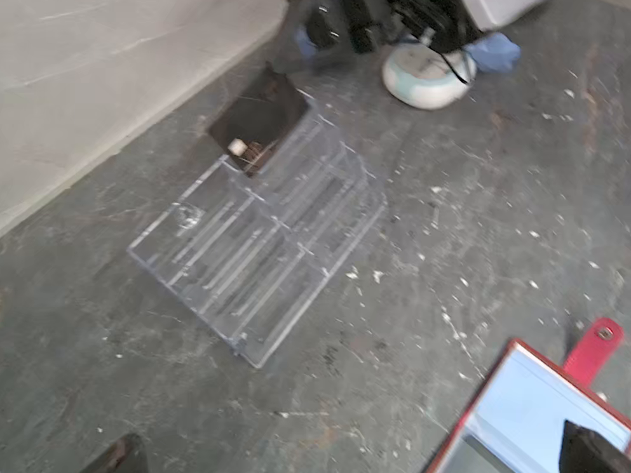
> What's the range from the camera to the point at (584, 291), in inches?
14.1 inches, roughly.
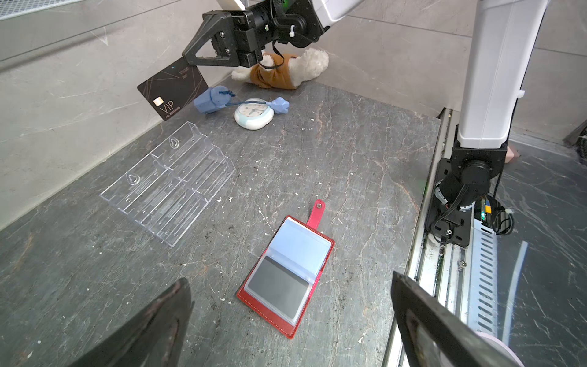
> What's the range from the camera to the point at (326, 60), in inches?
25.2 inches, roughly.
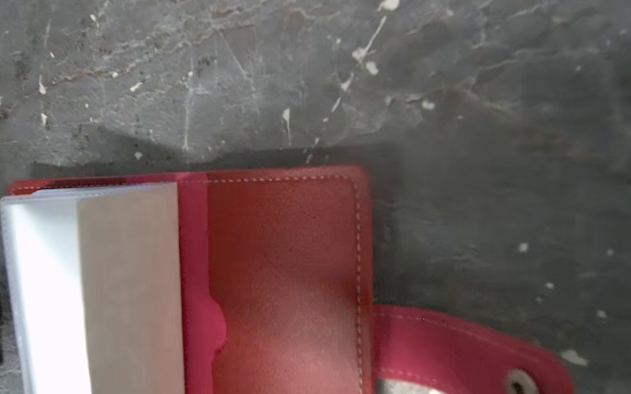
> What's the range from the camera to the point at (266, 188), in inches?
5.9 inches, roughly.
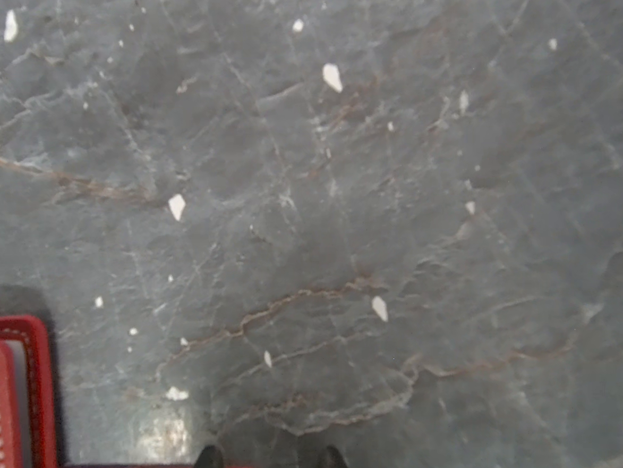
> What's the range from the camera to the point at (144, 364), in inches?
3.6 inches, roughly.
